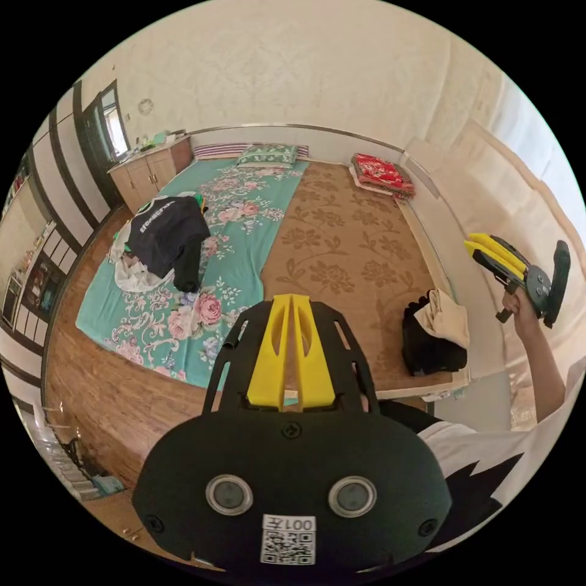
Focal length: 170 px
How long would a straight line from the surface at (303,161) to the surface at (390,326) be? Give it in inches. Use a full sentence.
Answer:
Measured in 3D, the distance from the surface at (303,161) to the surface at (390,326) is 88.9 in.
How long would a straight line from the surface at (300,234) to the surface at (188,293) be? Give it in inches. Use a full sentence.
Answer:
Measured in 3D, the distance from the surface at (300,234) to the surface at (188,293) is 31.6 in.
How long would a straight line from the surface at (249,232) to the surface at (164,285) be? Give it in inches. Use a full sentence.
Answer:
Measured in 3D, the distance from the surface at (249,232) to the surface at (164,285) is 25.3 in.
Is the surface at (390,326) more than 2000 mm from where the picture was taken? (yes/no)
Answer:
No
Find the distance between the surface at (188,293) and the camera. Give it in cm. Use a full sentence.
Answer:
Measured from the camera, the surface at (188,293) is 83.6 cm away.
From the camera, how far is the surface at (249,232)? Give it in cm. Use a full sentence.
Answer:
From where the picture was taken, the surface at (249,232) is about 109.1 cm away.
